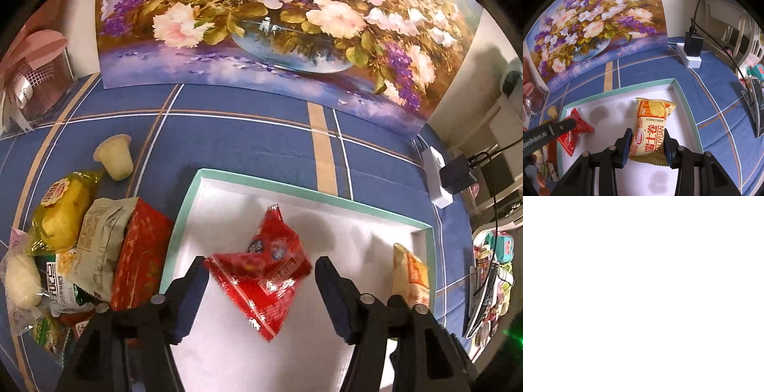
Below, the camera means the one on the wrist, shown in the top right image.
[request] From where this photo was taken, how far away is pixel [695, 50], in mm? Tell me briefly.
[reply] 190 mm.
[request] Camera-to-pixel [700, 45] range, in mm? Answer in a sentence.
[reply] It's about 172 mm away.
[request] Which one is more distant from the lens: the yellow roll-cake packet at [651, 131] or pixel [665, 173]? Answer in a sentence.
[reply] It would be pixel [665, 173].
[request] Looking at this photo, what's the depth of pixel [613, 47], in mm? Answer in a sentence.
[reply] The camera is 258 mm from pixel [613, 47].
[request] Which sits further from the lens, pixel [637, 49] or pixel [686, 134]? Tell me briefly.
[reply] Probably pixel [637, 49].
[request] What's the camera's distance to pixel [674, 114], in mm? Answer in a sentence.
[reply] Pixel [674, 114] sits about 166 mm away.
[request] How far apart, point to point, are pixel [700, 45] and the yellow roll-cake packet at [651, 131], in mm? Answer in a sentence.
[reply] That's roughly 242 mm.
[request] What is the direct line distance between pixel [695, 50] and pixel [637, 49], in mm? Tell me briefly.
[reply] Straight line: 196 mm.
